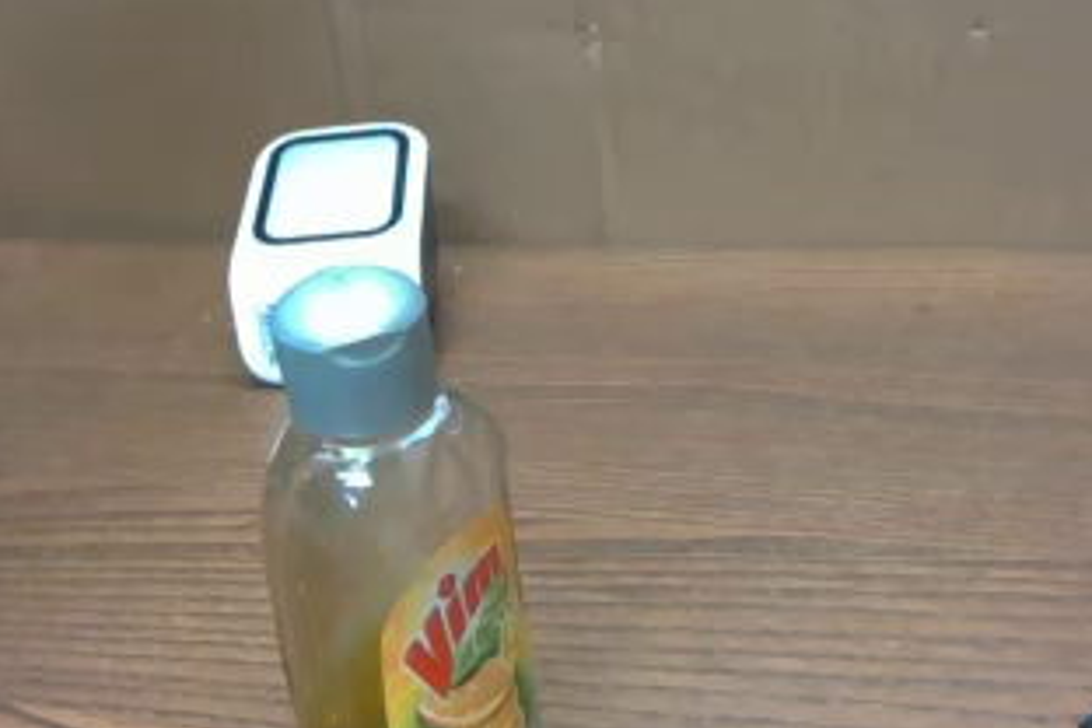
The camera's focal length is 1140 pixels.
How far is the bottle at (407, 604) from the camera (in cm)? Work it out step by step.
True size ≈ 5.2 cm
Edge pixels: (279, 625), (521, 586)
Apparent size = sqrt((521 - 279)^2 + (625 - 586)^2) = 245 px
Depth = focal length * true size / apparent size = 1140 * 5.2 / 245 = 24.2 cm
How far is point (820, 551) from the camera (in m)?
0.388
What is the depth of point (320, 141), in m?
0.576
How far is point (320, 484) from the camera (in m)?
0.221
